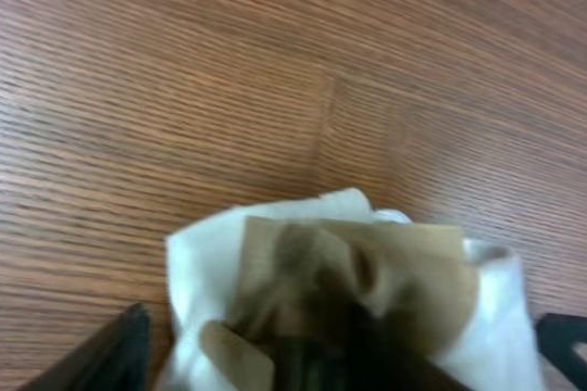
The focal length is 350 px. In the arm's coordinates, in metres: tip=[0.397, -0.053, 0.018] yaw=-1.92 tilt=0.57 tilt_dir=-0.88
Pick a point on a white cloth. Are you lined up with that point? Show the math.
White cloth: pixel (207, 251)
Spot straight below the gripper: (229, 304)
Gap right in the image ≈ -0.006 m
Gap up in the image ≈ 0.016 m
Image right, in the arm's axes = (cos(yaw), sin(yaw)) = (cos(-1.92), sin(-1.92)) = (-0.342, -0.940)
Image up, in the arm's axes = (-sin(yaw), cos(yaw)) = (0.940, -0.342)
Move = gap right × image right + gap up × image up = -0.006 × (-0.342, -0.940) + 0.016 × (0.940, -0.342) = (0.017, 0.000) m
Goal = tip + move = (0.397, -0.053) + (0.017, 0.000) = (0.414, -0.053) m
Distance to move = √(0.017² + 0.000²) = 0.017 m
Lined up (within 0.02 m)? 0.017 < 0.02, so yes
